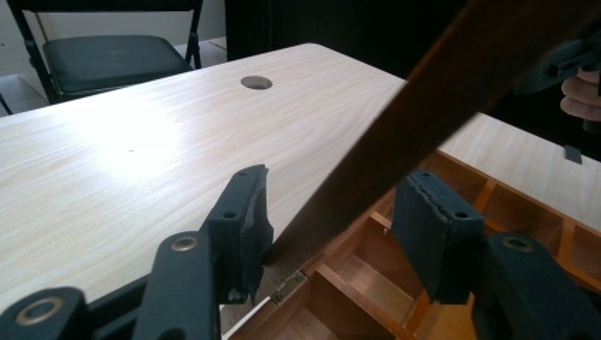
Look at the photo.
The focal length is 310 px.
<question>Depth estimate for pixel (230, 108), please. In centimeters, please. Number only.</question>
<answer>41.3</answer>
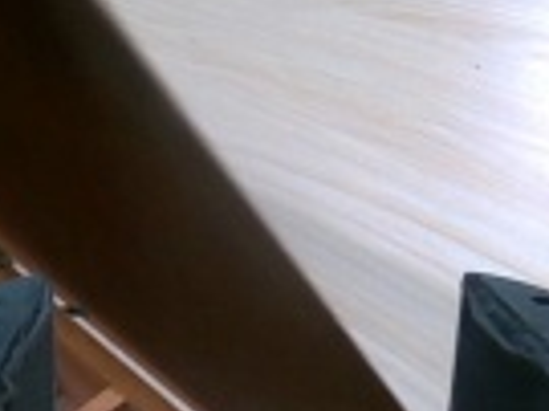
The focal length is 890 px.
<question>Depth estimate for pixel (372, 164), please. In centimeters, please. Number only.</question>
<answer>37.4</answer>
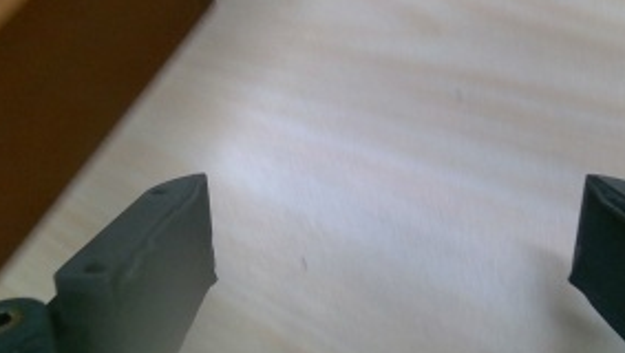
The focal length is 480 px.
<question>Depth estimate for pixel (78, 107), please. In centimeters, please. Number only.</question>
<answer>15.6</answer>
